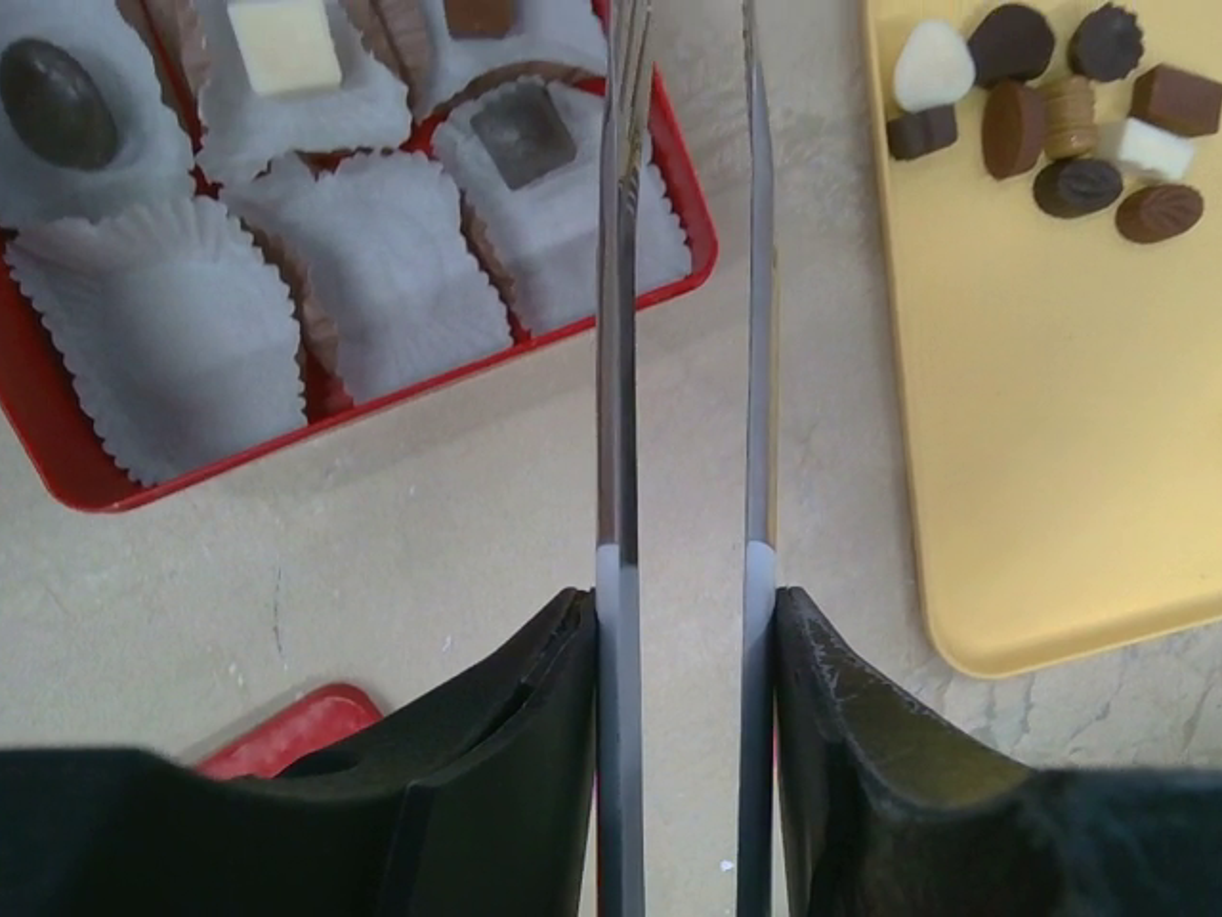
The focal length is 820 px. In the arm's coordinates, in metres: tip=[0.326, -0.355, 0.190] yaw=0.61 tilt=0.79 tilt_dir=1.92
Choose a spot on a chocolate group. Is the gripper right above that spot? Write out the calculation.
Chocolate group: at (60, 113)
Going straight down, the gripper lands at: (593, 499)
Gap right in the image ≈ -0.159 m
Gap up in the image ≈ 0.122 m
Image right, in the arm's axes = (cos(yaw), sin(yaw)) = (cos(0.61), sin(0.61)) = (0.820, 0.573)
Image up, in the arm's axes = (-sin(yaw), cos(yaw)) = (-0.573, 0.820)
Move = gap right × image right + gap up × image up = -0.159 × (0.820, 0.573) + 0.122 × (-0.573, 0.820) = (-0.200, 0.009) m
Goal = tip + move = (0.326, -0.355) + (-0.200, 0.009) = (0.126, -0.346) m
Distance to move = √((-0.200)² + 0.009²) = 0.200 m
Lined up (within 0.02 m)? 0.200 ≥ 0.02, so no
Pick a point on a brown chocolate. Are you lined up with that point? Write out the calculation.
Brown chocolate: at (1177, 100)
Going straight down, the gripper lands at: (593, 499)
Gap right in the image ≈ 0.239 m
Gap up in the image ≈ 0.164 m
Image right, in the arm's axes = (cos(yaw), sin(yaw)) = (cos(0.61), sin(0.61)) = (0.820, 0.573)
Image up, in the arm's axes = (-sin(yaw), cos(yaw)) = (-0.573, 0.820)
Move = gap right × image right + gap up × image up = 0.239 × (0.820, 0.573) + 0.164 × (-0.573, 0.820) = (0.102, 0.271) m
Goal = tip + move = (0.326, -0.355) + (0.102, 0.271) = (0.428, -0.084) m
Distance to move = √(0.102² + 0.271²) = 0.290 m
Lined up (within 0.02 m)? 0.290 ≥ 0.02, so no
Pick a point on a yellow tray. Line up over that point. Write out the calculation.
Yellow tray: at (1116, 526)
Going straight down, the gripper lands at: (593, 499)
Gap right in the image ≈ 0.238 m
Gap up in the image ≈ -0.019 m
Image right, in the arm's axes = (cos(yaw), sin(yaw)) = (cos(0.61), sin(0.61)) = (0.820, 0.573)
Image up, in the arm's axes = (-sin(yaw), cos(yaw)) = (-0.573, 0.820)
Move = gap right × image right + gap up × image up = 0.238 × (0.820, 0.573) + (-0.019) × (-0.573, 0.820) = (0.206, 0.121) m
Goal = tip + move = (0.326, -0.355) + (0.206, 0.121) = (0.532, -0.234) m
Distance to move = √(0.206² + 0.121²) = 0.239 m
Already lined up (within 0.02 m)? 0.239 ≥ 0.02, so no
